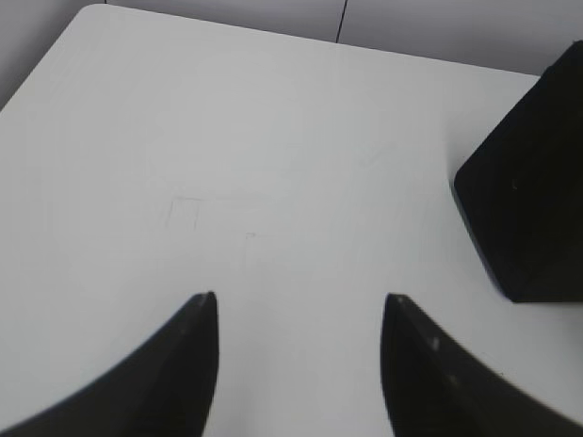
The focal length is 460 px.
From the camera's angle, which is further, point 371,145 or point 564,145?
point 371,145

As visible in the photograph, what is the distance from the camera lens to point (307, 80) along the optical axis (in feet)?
1.893

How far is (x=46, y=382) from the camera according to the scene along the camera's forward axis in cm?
30.8

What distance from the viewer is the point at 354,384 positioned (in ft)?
1.083

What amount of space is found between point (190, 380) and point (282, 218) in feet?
1.085

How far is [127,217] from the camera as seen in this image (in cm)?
40.3

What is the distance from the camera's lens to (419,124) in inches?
21.31

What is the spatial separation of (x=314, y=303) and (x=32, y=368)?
20.0 cm

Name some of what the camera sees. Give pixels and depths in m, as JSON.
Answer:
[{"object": "bag", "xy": [536, 199], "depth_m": 0.365}]

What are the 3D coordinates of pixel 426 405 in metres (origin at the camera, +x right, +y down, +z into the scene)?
(0.025, 0.035, 0.088)

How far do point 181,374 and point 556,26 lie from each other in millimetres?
793

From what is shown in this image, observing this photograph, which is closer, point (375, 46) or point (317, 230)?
point (317, 230)

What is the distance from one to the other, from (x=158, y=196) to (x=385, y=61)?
0.377 metres

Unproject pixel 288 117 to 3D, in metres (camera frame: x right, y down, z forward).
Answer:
(-0.003, -0.115, 0.523)

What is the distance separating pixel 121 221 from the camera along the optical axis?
39.9cm

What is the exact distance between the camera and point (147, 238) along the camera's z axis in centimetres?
39.1

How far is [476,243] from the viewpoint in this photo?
43.7 centimetres

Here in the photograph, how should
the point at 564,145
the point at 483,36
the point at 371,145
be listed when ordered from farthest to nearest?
the point at 483,36 → the point at 371,145 → the point at 564,145
